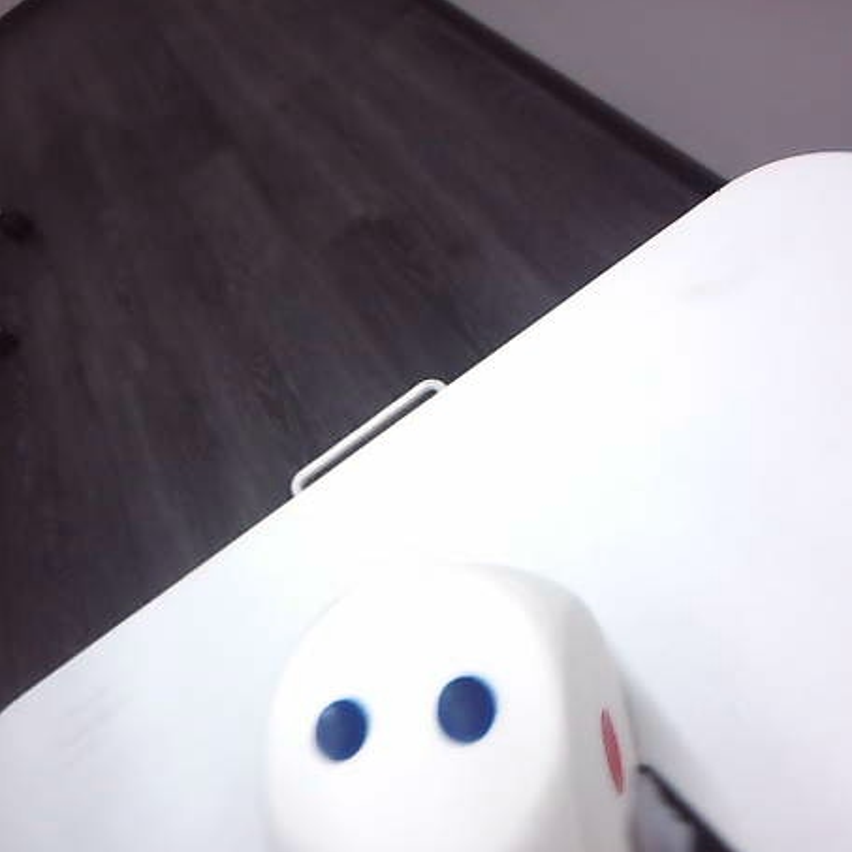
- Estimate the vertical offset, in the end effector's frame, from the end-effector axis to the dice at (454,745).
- You'd move 80 mm down.
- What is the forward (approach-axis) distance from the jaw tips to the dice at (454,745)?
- Looks like 69 mm.
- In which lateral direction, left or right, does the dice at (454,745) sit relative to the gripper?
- Going by the photo, right.
